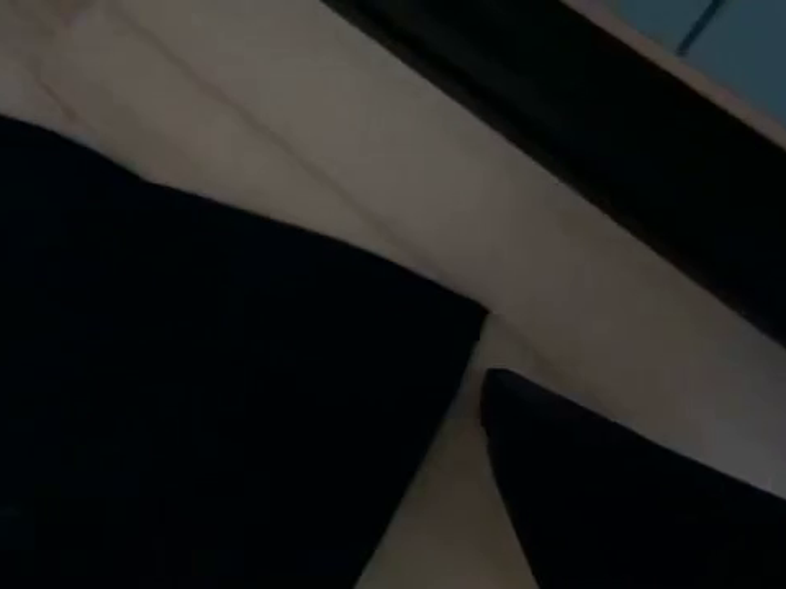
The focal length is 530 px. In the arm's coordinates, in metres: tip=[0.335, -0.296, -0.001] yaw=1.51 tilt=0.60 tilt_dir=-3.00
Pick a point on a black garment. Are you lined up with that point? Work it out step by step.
Black garment: at (128, 382)
Going straight down, the gripper lands at: (372, 387)
Gap right in the picture: about -0.052 m
Gap up in the picture: about 0.001 m
Picture right, in the arm's axes = (cos(yaw), sin(yaw)) = (cos(1.51), sin(1.51)) = (0.061, 0.998)
Picture up, in the arm's axes = (-sin(yaw), cos(yaw)) = (-0.998, 0.061)
Move = gap right * picture right + gap up * picture up = -0.052 * (0.061, 0.998) + 0.001 * (-0.998, 0.061) = (-0.004, -0.052) m
Target = tip + move = (0.335, -0.296) + (-0.004, -0.052) = (0.331, -0.348) m
Distance to move = sqrt((-0.004)^2 + (-0.052)^2) = 0.052 m
Lined up (within 0.02 m)? 0.052 >= 0.02, so no
